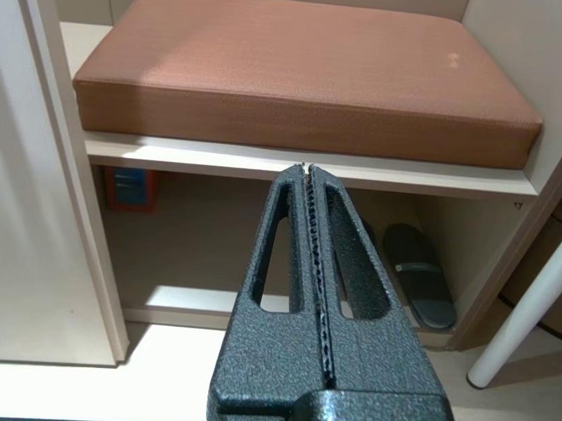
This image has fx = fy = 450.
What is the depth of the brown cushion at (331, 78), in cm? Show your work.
Actual size ≈ 66.1 cm
Edge pixels: (90, 56), (522, 96)
Size in pixels = √((522 - 90)² + (96 - 56)²) = 434 px
Depth = focal length · actual size / size in pixels = 450 · 66.1 / 434 = 68.5 cm
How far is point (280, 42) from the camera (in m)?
0.756
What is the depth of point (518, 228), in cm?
68.5
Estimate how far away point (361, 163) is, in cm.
67.0
